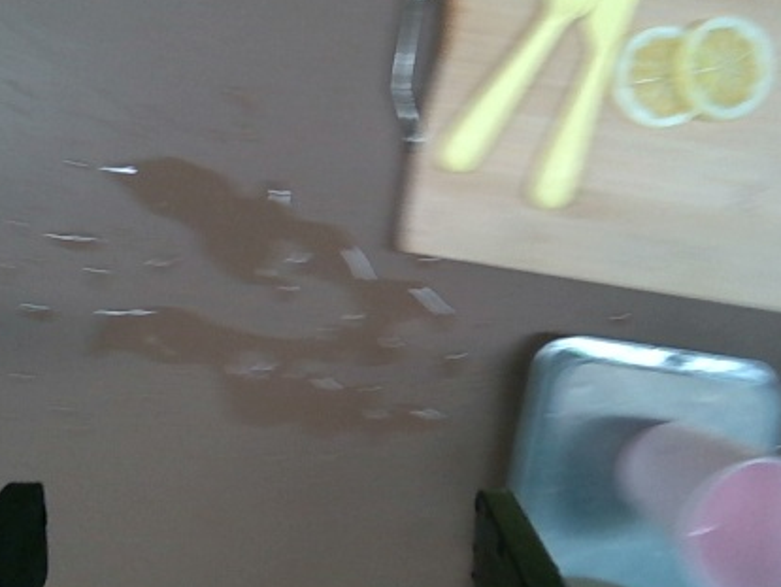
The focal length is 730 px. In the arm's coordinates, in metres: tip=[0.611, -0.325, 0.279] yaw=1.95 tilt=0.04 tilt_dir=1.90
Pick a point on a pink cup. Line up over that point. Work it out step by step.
Pink cup: pixel (757, 523)
Going straight down, the gripper lands at: (271, 315)
Offset right in the picture ≈ 0.229 m
Offset up in the picture ≈ -0.087 m
Picture right, in the arm's axes = (cos(yaw), sin(yaw)) = (cos(1.95), sin(1.95)) = (-0.370, 0.929)
Picture up, in the arm's axes = (-sin(yaw), cos(yaw)) = (-0.929, -0.370)
Move = offset right × picture right + offset up × picture up = 0.229 × (-0.370, 0.929) + (-0.087) × (-0.929, -0.370) = (-0.004, 0.245) m
Target = tip + move = (0.611, -0.325) + (-0.004, 0.245) = (0.607, -0.080) m
Distance to move = √((-0.004)² + 0.245²) = 0.245 m
Lined up to begin with (within 0.02 m)? 0.245 ≥ 0.02, so no
